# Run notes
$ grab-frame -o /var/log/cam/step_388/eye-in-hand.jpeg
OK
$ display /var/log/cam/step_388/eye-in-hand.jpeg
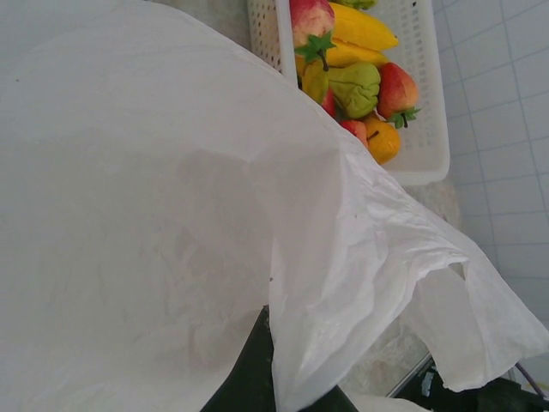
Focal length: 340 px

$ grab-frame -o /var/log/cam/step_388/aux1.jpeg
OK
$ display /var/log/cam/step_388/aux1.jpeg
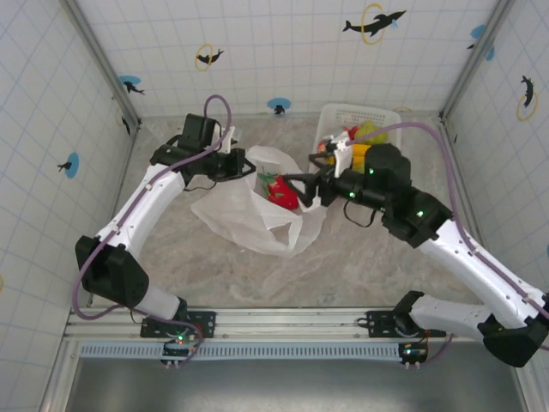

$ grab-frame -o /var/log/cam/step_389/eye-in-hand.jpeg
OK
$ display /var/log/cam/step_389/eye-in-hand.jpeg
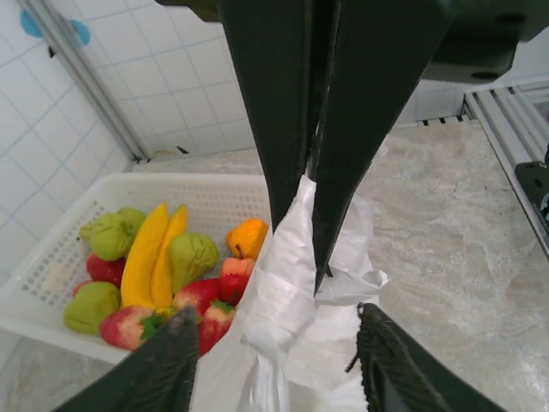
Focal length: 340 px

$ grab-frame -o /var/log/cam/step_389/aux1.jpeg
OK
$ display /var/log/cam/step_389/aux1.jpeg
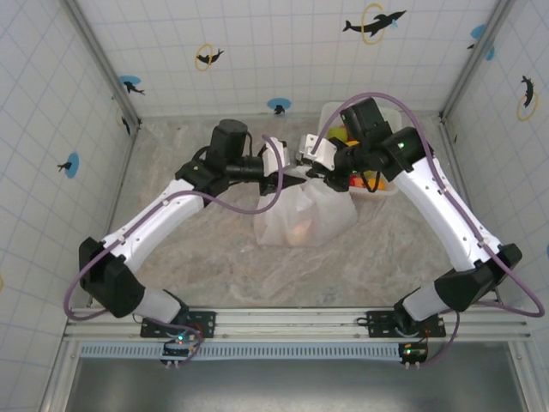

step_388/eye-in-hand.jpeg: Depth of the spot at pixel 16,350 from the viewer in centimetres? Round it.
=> 22 cm.
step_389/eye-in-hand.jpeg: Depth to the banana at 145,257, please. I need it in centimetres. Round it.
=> 46 cm.
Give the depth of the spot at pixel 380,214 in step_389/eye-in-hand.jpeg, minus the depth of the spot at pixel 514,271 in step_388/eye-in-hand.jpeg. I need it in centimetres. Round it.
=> -19 cm.
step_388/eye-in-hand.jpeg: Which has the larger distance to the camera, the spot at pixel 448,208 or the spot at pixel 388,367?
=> The spot at pixel 448,208.
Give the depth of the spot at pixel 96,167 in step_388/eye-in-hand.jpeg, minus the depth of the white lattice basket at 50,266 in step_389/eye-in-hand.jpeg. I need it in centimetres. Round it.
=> -22 cm.
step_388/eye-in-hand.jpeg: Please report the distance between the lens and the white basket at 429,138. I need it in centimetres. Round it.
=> 44 cm.
